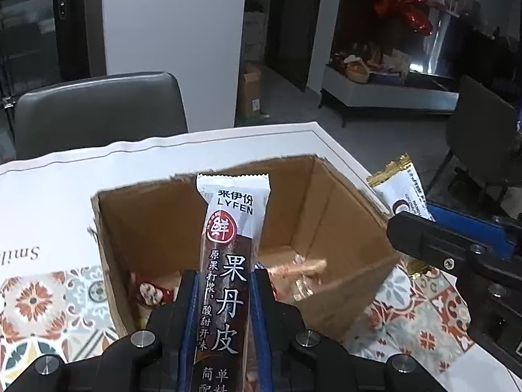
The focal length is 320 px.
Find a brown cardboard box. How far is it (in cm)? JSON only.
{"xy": [249, 107], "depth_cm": 155.5}
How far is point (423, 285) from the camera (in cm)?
38.0
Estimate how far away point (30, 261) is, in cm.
37.5
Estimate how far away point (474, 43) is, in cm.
240.2
